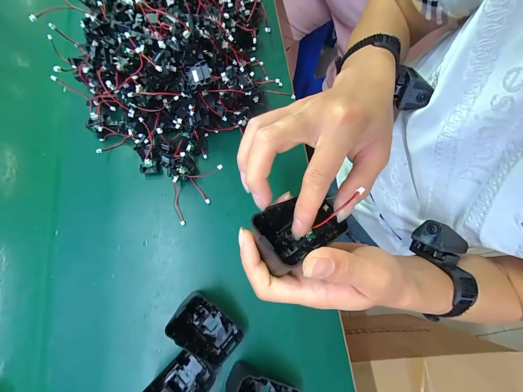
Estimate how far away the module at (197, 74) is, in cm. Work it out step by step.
Edges: (186, 80), (210, 69)
Actual span ~ 2.6 cm
Span in pixels = sqrt((210 - 186)**2 + (80 - 69)**2) = 26 px
Focal length ~ 230 px
Depth = focal length * actual span / span in pixels = 230 * 2.6 / 26 = 23.0 cm
